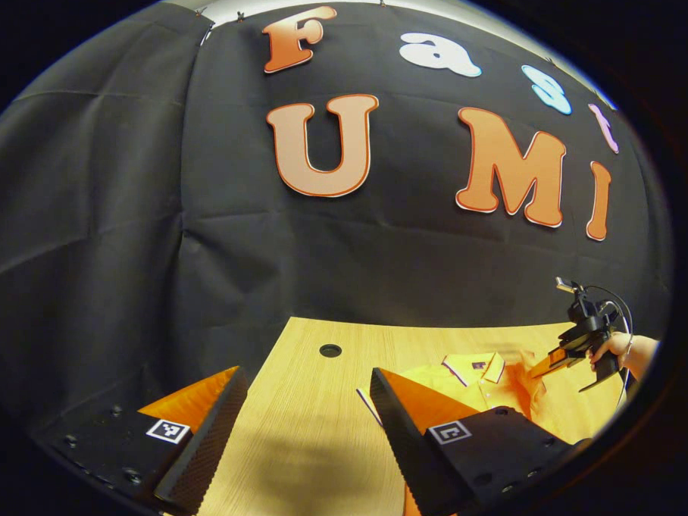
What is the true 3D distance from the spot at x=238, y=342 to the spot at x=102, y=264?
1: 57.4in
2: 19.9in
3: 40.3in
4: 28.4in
2
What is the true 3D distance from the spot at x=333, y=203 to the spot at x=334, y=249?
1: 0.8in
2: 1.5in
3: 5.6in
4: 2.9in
3
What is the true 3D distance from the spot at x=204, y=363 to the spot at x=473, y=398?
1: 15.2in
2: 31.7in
2
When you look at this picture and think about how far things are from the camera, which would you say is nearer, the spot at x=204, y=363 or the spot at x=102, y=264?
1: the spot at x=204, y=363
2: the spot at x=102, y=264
2
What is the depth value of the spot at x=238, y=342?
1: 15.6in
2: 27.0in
2
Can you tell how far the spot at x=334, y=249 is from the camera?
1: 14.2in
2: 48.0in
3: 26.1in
3
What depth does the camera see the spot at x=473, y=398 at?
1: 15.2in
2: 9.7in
1
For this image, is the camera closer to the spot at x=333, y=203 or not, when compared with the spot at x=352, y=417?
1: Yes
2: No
2
